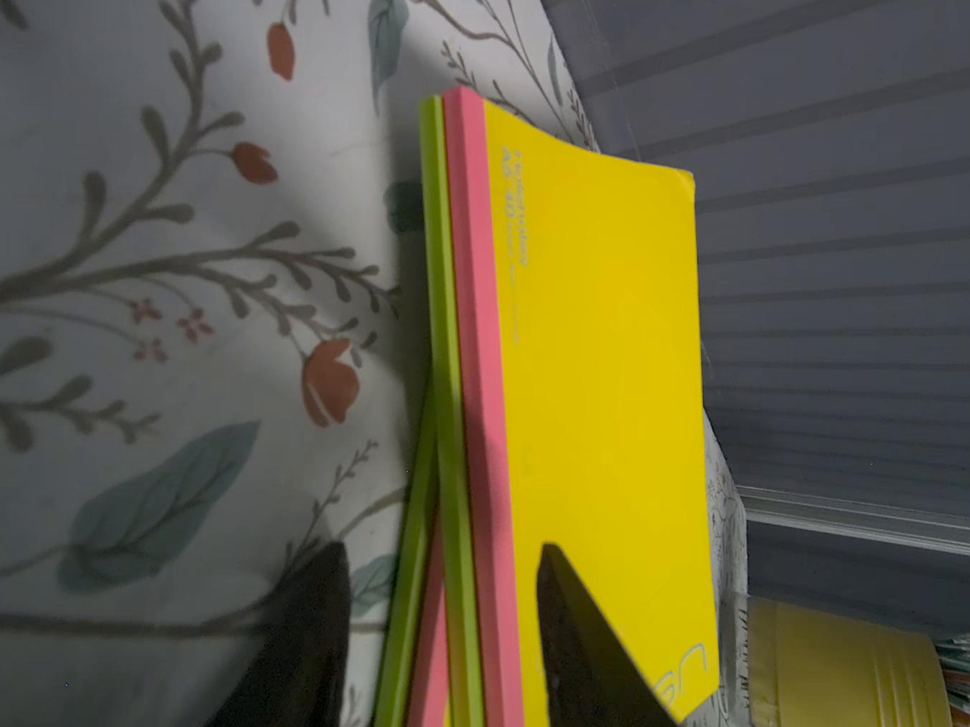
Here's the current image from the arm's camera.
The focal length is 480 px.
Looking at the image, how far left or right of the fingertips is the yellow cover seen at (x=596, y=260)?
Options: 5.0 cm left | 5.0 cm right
5.0 cm right
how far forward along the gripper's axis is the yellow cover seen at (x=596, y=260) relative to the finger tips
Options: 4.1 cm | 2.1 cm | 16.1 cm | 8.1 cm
8.1 cm
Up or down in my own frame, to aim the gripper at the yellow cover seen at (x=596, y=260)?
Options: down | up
up
